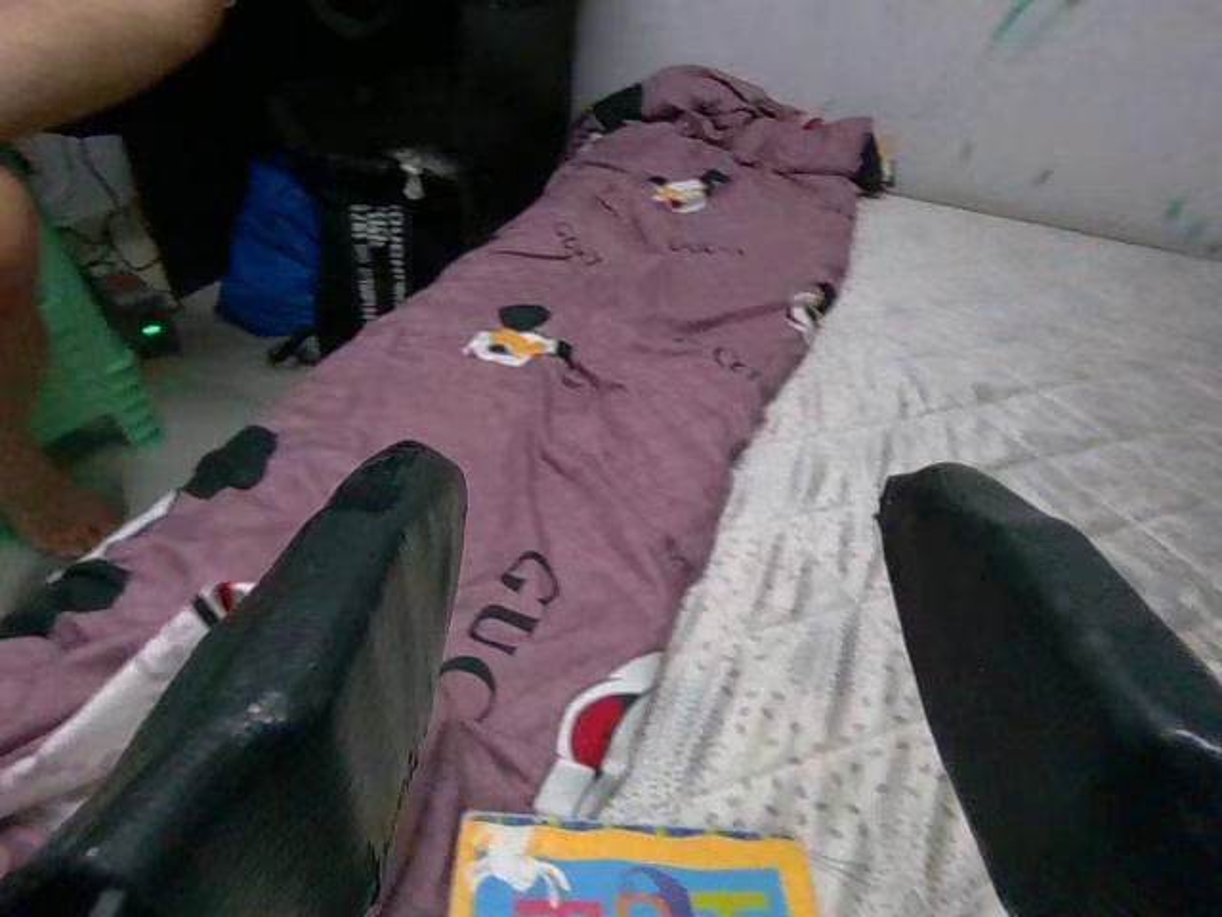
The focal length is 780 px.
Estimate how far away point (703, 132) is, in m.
1.249
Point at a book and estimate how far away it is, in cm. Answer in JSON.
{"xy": [631, 870], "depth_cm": 40.8}
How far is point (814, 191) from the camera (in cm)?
114.9
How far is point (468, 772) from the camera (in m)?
0.426
